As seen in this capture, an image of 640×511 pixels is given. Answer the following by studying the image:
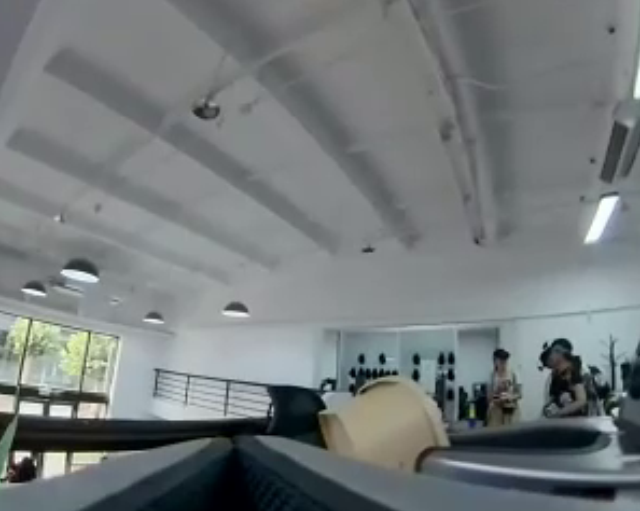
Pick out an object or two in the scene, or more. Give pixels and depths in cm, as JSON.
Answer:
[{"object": "container", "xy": [384, 425], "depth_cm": 16.1}]

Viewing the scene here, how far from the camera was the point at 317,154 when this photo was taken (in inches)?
145.93

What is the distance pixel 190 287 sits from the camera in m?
6.40

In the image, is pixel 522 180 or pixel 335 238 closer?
pixel 522 180

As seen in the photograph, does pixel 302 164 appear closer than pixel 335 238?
Yes

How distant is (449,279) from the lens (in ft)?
17.78

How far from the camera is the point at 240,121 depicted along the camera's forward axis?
125.21 inches

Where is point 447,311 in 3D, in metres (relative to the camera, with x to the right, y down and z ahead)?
(2.074, 0.876, 5.300)

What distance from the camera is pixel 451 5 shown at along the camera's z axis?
6.264 feet

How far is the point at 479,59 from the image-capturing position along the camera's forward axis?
237.2 centimetres

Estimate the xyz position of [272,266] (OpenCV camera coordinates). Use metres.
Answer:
(-0.905, 0.205, 6.279)

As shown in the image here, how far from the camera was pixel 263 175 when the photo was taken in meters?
4.10

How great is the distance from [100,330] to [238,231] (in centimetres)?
344.4

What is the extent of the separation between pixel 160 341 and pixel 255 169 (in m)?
4.21

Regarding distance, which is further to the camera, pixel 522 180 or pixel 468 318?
pixel 468 318

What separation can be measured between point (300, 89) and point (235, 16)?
894 millimetres

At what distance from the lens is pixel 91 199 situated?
385.6 cm

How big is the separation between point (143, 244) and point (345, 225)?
11.168 feet
